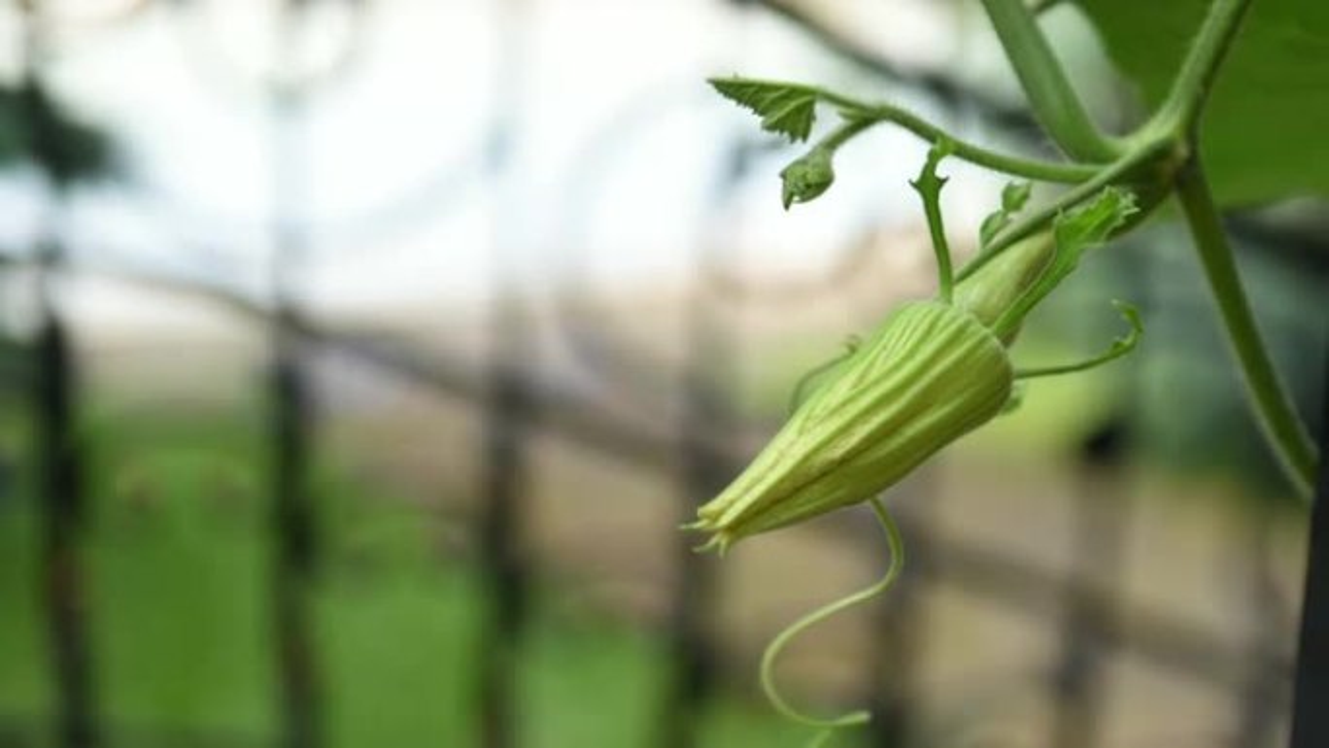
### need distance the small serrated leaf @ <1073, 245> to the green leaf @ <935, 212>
0.025 m.

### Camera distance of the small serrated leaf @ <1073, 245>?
0.565 m.

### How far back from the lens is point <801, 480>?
0.563 m.

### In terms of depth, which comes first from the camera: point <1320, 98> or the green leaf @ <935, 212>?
The green leaf @ <935, 212>.

